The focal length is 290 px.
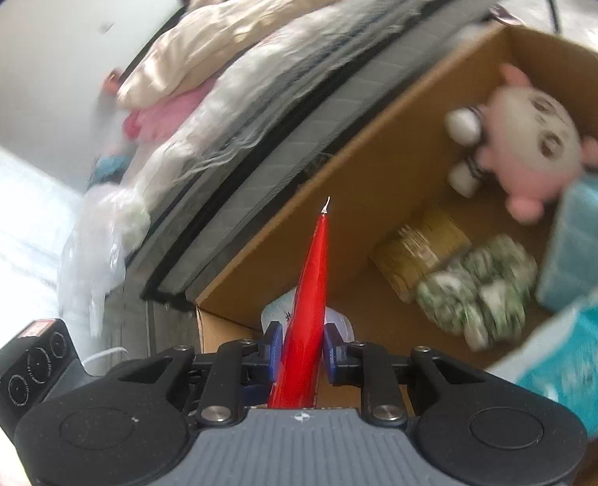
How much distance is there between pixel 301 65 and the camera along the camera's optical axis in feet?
1.413

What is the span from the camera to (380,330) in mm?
236

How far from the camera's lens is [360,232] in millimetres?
238

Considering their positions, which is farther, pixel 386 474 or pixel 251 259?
pixel 251 259

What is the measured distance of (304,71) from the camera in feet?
1.446

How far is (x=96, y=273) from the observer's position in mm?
414

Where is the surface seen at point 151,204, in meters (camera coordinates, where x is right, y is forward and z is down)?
(-0.277, 0.497, -0.074)

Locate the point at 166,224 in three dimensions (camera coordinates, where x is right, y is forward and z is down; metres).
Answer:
(-0.270, 0.554, -0.040)

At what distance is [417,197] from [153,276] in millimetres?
683

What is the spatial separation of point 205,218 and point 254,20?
44.8 cm

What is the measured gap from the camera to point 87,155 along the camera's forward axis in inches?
82.22

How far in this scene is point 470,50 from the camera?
6.29 inches

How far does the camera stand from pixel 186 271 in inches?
29.05

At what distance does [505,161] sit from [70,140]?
294.7 centimetres

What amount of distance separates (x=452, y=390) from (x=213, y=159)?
506 millimetres

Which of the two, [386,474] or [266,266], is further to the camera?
[266,266]

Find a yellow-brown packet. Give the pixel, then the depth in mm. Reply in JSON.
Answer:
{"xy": [422, 250], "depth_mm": 215}

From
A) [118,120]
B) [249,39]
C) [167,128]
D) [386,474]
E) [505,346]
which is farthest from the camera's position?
[118,120]
